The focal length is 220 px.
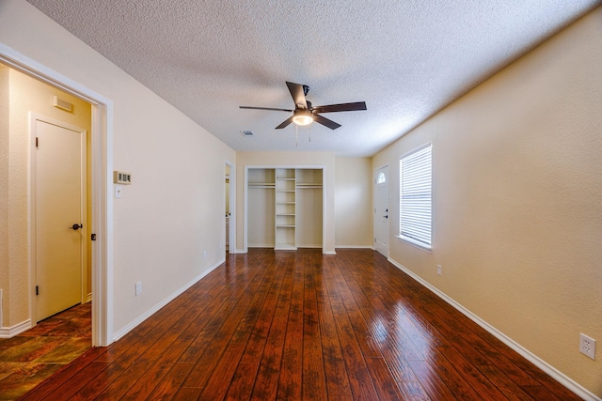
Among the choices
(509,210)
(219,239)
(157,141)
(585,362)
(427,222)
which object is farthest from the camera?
(219,239)

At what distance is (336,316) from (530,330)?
5.19 feet

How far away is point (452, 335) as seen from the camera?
2045 mm

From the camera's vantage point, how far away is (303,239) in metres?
6.09

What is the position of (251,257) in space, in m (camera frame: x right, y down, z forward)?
(-1.11, 1.29, 5.00)

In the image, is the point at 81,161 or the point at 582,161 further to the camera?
the point at 81,161

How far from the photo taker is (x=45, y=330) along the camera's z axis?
213 cm

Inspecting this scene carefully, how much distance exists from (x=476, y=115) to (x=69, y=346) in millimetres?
4384

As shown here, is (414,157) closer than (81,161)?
No

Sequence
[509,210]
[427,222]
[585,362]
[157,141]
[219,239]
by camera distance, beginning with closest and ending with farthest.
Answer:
1. [585,362]
2. [509,210]
3. [157,141]
4. [427,222]
5. [219,239]

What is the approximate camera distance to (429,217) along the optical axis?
3268 millimetres

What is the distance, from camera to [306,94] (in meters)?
2.35

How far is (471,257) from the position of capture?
93.6 inches

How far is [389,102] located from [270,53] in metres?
1.59

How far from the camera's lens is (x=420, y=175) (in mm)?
3531

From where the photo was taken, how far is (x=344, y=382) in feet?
4.96

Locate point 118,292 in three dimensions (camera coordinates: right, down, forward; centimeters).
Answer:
(-165, 84, 202)

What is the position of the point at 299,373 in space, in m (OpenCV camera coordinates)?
(-0.01, 1.24, 1.60)

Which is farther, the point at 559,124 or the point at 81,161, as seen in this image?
the point at 81,161

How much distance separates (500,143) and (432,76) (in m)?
0.88

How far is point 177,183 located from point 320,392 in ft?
8.96

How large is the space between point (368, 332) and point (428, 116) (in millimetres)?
2882

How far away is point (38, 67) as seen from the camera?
56.4 inches
